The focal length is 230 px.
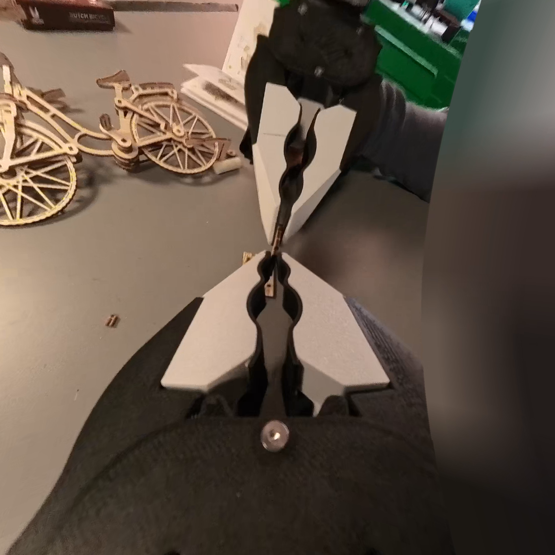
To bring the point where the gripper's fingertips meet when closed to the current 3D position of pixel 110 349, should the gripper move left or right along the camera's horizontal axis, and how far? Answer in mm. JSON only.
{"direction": "left", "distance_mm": 92}

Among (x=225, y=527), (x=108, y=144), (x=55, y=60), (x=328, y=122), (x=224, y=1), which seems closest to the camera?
(x=225, y=527)

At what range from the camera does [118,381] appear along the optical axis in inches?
2.57

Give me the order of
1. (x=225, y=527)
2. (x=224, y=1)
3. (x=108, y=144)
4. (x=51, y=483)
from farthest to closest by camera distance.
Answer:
(x=224, y=1) → (x=108, y=144) → (x=51, y=483) → (x=225, y=527)

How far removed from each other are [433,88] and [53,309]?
1.970 ft

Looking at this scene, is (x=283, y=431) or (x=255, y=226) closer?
(x=283, y=431)

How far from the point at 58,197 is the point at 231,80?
0.244 metres

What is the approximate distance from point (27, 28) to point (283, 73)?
0.275m

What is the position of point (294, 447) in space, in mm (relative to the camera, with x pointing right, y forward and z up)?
(4, 49, -36)

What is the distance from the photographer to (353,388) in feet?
0.209

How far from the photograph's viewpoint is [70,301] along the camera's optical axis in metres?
0.132

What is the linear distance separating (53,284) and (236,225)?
4.83 inches

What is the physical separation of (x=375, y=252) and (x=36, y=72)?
349 mm

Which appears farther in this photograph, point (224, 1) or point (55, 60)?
point (224, 1)

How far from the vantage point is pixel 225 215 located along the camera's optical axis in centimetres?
19.9

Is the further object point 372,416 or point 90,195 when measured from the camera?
point 90,195

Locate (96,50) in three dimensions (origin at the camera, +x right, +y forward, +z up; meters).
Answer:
(-0.190, 0.245, 0.238)

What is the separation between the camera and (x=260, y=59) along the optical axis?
0.151 m

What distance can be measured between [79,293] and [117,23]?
0.357 metres

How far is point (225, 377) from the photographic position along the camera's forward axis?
0.066 m

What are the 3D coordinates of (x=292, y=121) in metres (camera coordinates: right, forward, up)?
(0.010, 0.152, 0.102)

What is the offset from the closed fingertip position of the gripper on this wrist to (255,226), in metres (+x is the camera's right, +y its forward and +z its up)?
(-0.019, 0.052, 0.029)

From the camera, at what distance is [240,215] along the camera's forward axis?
204mm

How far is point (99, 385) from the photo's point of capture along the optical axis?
11.9 centimetres

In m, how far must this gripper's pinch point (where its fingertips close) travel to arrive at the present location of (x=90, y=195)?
0.141

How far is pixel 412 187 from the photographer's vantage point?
313 mm

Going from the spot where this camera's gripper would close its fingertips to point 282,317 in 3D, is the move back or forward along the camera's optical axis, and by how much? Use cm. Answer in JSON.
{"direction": "forward", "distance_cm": 1.9}
